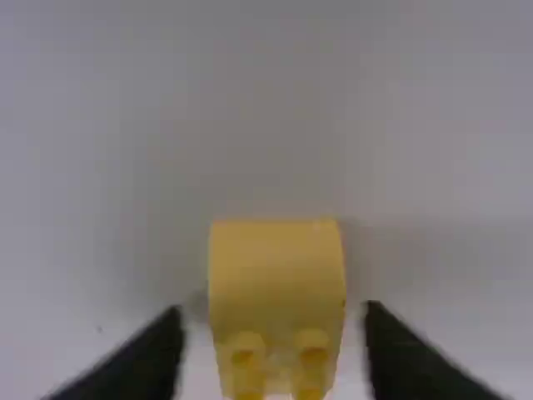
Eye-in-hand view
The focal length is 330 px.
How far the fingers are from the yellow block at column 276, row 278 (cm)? Approximately 2.7 centimeters.
